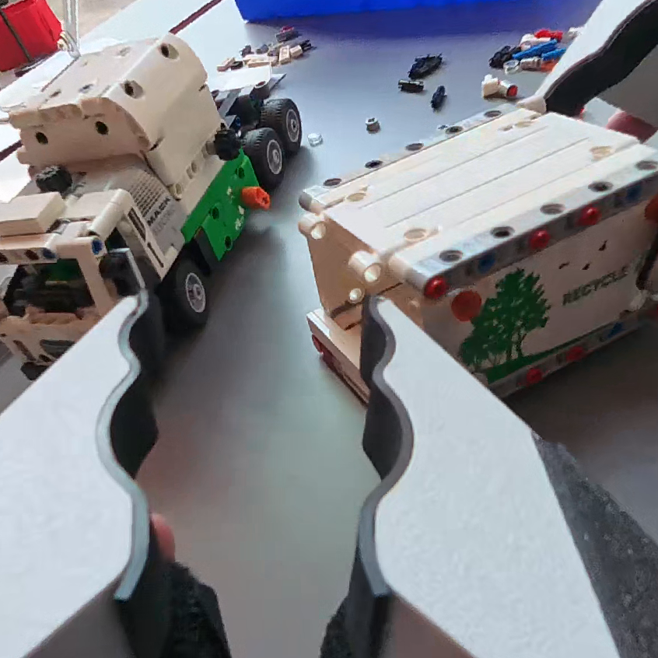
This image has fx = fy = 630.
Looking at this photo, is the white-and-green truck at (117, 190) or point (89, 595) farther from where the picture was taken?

white-and-green truck at (117, 190)

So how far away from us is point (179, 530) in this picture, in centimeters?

20.3

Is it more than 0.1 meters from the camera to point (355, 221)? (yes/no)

Yes

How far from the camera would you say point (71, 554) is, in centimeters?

7.1

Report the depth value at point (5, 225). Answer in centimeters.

22.2

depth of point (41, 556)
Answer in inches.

2.8

